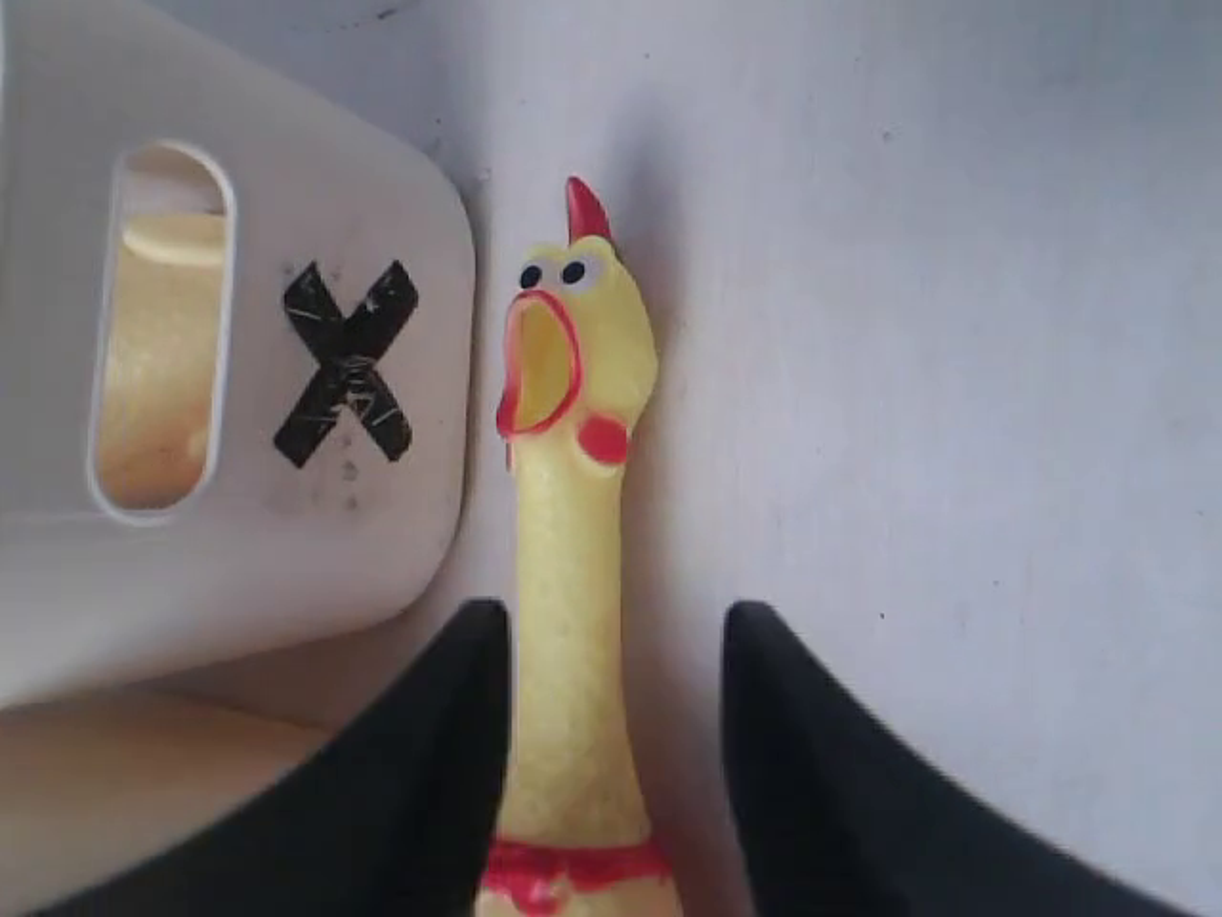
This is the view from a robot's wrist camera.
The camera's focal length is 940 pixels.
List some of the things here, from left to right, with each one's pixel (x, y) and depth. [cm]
1. white plastic bin: [327, 501], 24.3 cm
2. yellow rubber chicken: [575, 839], 20.0 cm

